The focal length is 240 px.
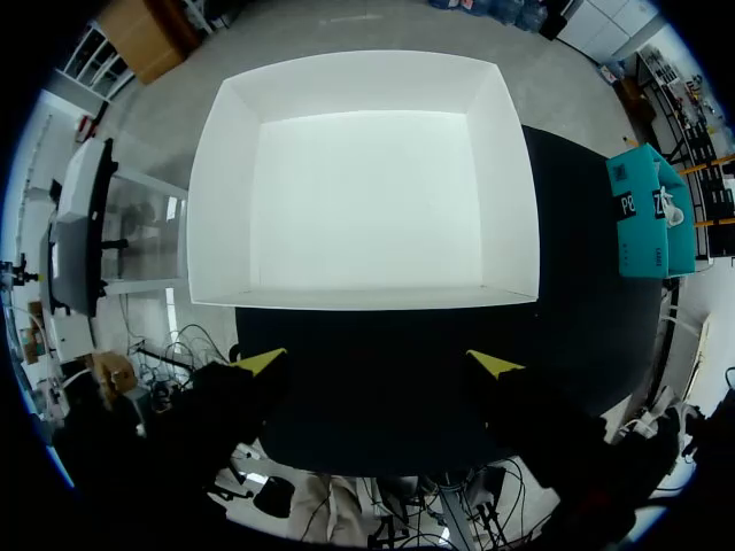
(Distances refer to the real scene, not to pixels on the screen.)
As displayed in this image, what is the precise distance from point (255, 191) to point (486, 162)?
0.366m

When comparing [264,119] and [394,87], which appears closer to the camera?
[394,87]

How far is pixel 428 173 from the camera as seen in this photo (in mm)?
346

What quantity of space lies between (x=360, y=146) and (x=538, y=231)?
0.931ft

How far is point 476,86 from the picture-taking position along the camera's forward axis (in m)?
0.263

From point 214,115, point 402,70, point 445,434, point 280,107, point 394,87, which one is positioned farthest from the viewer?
point 445,434

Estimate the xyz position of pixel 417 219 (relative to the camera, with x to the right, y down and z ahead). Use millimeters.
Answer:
(66, -75, 348)

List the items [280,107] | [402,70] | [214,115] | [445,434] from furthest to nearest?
1. [445,434]
2. [280,107]
3. [402,70]
4. [214,115]

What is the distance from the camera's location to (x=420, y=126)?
0.343 meters

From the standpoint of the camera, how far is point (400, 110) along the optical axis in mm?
344

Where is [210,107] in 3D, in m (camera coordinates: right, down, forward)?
(-1.154, -1.165, 1.135)

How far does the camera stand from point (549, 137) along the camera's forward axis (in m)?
0.343

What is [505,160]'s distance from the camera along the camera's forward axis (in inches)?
9.72

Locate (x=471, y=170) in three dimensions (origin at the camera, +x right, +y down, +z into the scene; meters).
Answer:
(0.159, -0.161, 0.343)

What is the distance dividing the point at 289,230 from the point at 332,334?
17.2cm

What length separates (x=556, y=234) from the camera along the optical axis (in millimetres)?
346

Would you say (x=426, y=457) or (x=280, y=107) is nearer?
(x=280, y=107)

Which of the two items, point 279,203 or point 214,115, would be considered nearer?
point 214,115

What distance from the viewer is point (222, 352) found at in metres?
1.157

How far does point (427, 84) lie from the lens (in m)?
0.278

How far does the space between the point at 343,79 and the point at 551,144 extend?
0.415m

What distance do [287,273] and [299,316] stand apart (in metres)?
0.067

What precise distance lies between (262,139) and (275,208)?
0.139m
